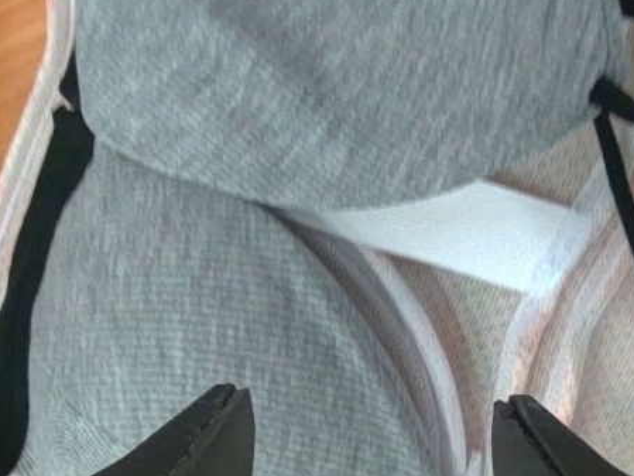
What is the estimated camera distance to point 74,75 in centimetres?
24.0

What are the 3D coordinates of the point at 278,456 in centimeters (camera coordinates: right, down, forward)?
(-0.9, 5.4, 22.2)

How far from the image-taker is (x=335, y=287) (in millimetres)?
221

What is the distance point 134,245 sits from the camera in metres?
0.234

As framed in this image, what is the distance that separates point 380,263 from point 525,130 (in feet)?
0.168

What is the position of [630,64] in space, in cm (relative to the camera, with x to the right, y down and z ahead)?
(7.2, -4.0, 20.8)

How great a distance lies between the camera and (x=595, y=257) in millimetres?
222

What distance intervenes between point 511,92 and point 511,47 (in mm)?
10

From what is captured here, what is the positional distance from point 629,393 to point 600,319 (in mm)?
20

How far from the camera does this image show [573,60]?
0.199m

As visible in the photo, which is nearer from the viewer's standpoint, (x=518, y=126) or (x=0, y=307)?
(x=518, y=126)

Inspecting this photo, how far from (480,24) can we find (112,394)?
0.133 metres

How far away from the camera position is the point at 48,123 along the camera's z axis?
0.270 metres

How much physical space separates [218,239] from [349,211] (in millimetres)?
32

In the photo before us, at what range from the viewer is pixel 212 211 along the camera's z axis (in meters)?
0.223

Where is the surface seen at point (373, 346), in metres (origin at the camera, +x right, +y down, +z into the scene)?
(0.014, 0.027, 0.220)

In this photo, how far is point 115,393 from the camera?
0.242m

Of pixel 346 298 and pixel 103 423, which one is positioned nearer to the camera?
pixel 346 298

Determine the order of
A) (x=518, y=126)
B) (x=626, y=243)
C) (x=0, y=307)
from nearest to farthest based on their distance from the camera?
1. (x=518, y=126)
2. (x=626, y=243)
3. (x=0, y=307)

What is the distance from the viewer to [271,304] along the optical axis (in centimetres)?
21.7

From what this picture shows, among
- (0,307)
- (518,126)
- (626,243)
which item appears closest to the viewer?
(518,126)
